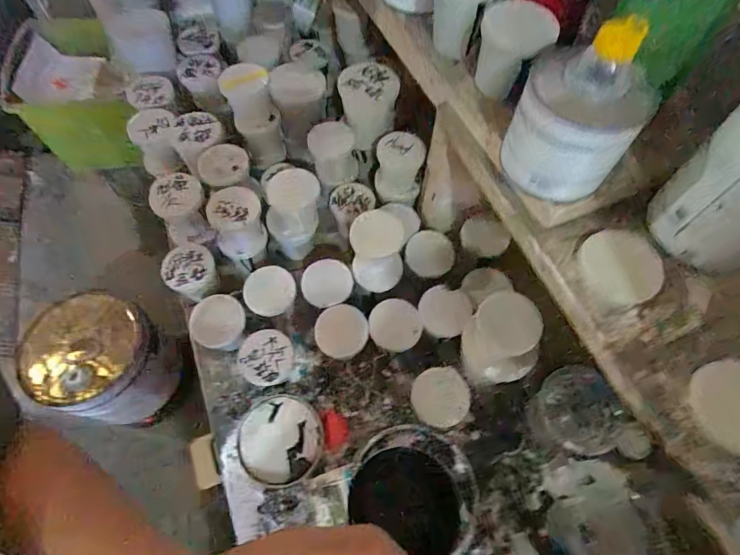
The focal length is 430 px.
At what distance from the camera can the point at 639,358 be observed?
36.2 centimetres

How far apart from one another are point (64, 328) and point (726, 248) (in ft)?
3.77

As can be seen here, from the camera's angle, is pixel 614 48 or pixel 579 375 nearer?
pixel 614 48

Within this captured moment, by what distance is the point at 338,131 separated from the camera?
642mm

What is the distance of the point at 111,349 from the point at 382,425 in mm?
689

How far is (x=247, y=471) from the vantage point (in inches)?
22.61

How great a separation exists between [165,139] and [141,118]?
79mm

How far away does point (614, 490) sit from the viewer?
21.97 inches

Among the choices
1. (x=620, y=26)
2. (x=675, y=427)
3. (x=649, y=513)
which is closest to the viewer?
(x=620, y=26)

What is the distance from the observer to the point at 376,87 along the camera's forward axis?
61.7 centimetres

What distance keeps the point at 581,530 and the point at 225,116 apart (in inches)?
29.40

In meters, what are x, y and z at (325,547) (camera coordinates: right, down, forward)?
(-0.024, 0.142, 0.234)

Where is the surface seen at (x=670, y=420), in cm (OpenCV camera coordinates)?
(23.3, 11.0, 34.4)

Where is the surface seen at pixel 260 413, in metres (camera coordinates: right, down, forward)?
(-0.149, 0.183, 0.588)

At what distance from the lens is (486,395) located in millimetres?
610

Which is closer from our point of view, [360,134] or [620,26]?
[620,26]

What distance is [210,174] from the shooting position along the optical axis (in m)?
0.58

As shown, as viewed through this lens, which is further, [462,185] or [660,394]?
[462,185]

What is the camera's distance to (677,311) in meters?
0.38

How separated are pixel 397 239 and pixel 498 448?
1.031ft

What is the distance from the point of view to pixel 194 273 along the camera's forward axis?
59.1 centimetres

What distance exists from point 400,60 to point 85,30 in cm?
82.9

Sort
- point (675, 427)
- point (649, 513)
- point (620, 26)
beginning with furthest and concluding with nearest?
point (649, 513)
point (675, 427)
point (620, 26)
